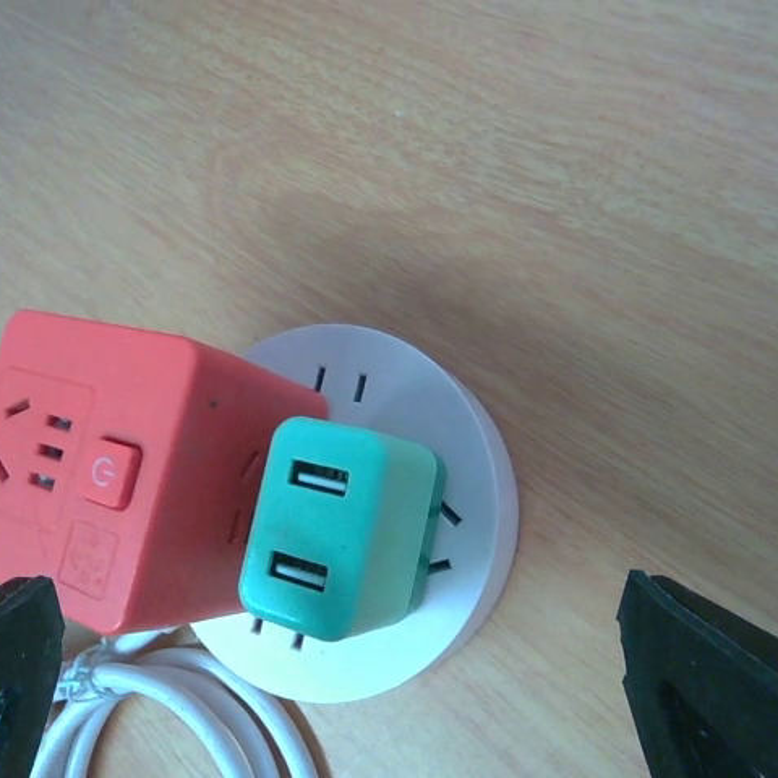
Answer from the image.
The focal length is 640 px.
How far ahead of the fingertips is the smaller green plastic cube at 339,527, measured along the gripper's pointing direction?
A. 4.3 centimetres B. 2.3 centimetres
B
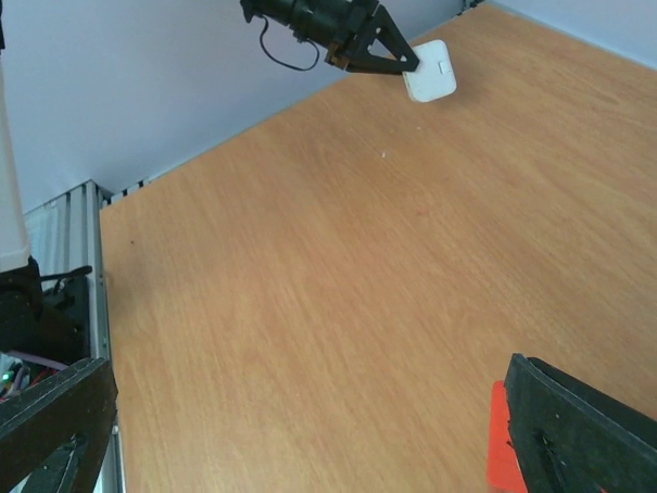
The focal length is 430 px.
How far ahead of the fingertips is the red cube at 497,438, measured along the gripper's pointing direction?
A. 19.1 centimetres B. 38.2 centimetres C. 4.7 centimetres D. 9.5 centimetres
D
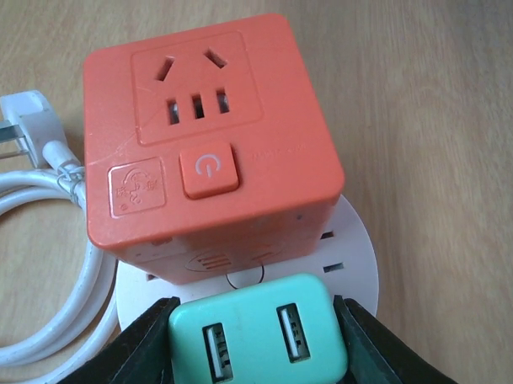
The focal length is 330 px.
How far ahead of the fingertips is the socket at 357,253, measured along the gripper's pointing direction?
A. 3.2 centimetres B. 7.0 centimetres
A
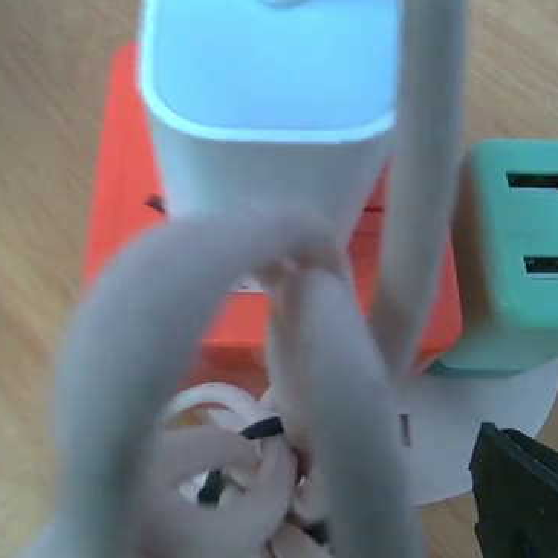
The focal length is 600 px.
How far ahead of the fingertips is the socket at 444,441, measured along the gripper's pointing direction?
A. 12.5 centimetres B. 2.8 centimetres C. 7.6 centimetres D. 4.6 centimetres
D
